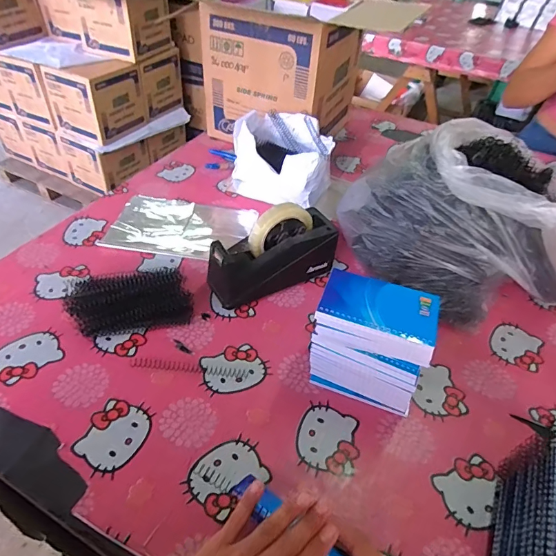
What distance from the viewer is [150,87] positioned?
86.78 inches

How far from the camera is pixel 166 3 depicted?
2.02 m

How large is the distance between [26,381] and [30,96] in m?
2.12

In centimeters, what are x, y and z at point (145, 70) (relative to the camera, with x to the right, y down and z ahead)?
(-69.3, -108.8, 214.1)

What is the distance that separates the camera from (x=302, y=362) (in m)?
0.58

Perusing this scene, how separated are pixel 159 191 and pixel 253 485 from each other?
0.68 m

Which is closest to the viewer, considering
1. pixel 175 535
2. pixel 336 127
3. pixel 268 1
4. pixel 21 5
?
pixel 175 535

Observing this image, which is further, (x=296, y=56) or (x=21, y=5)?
(x=21, y=5)

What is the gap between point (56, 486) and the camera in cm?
44.2

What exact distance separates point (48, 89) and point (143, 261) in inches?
68.51

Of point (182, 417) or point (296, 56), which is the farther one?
point (296, 56)

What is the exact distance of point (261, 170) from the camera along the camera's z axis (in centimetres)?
85.0

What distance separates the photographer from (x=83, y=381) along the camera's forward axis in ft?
1.76

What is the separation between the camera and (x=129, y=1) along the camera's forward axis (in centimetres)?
187.5

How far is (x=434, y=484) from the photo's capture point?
47.3cm

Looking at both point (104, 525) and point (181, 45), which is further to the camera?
point (181, 45)

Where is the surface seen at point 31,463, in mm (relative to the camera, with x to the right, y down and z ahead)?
(-279, 209, 461)

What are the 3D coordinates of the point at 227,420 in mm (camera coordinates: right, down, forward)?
(-62, 178, 509)

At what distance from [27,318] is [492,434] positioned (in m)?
0.66

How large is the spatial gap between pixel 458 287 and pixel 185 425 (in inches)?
17.52

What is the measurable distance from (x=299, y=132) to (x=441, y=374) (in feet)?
1.90

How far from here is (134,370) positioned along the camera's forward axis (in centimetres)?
55.3

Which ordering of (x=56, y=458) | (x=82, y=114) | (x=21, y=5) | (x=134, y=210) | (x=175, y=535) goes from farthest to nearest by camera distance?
(x=21, y=5)
(x=82, y=114)
(x=134, y=210)
(x=56, y=458)
(x=175, y=535)
